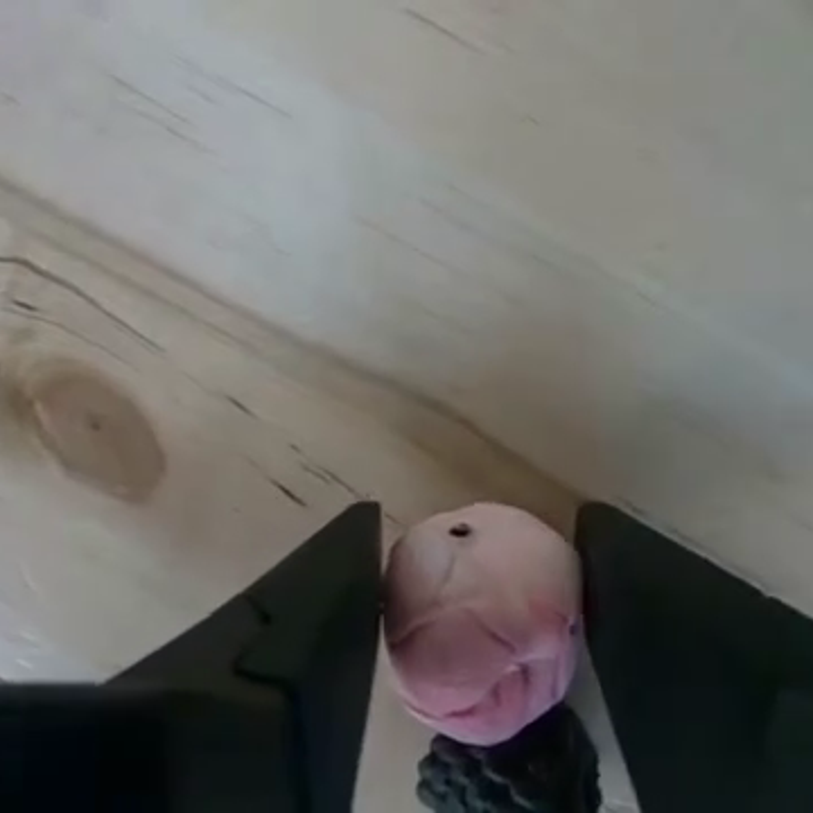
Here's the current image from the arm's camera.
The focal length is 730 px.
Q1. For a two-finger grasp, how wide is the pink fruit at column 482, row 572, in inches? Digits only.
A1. 1.0

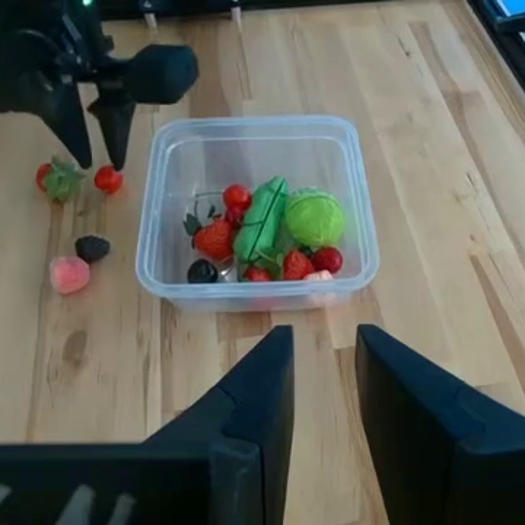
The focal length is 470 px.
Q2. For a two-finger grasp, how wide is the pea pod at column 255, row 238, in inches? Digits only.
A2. 1.2

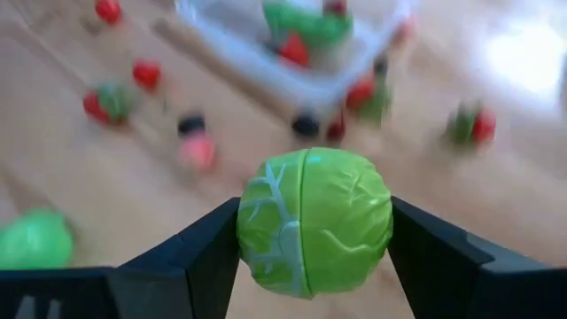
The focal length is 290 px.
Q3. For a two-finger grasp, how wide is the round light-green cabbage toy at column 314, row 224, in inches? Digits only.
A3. 1.9

